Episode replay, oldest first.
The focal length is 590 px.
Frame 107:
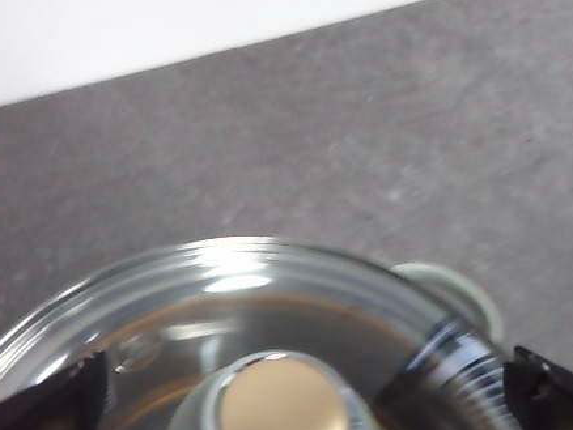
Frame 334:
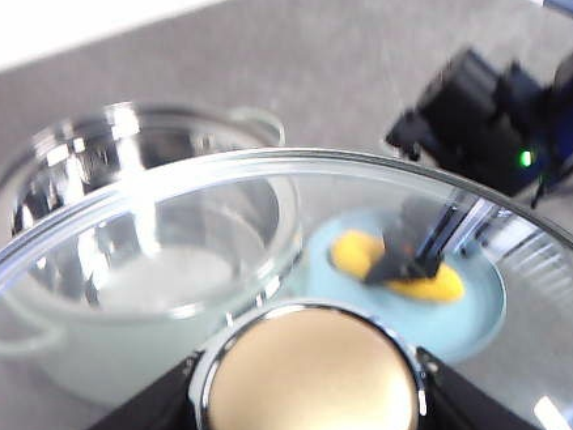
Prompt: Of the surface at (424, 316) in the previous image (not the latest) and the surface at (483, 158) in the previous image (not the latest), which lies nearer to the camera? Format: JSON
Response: {"estimate": "surface at (424, 316) in the previous image (not the latest)"}

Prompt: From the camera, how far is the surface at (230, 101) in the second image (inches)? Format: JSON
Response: {"estimate_in": 31.7}

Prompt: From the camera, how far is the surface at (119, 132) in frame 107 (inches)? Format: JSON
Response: {"estimate_in": 22.6}

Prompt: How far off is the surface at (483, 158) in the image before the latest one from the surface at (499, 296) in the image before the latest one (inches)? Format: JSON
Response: {"estimate_in": 7.0}

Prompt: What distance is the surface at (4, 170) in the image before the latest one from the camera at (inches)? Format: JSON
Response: {"estimate_in": 20.7}

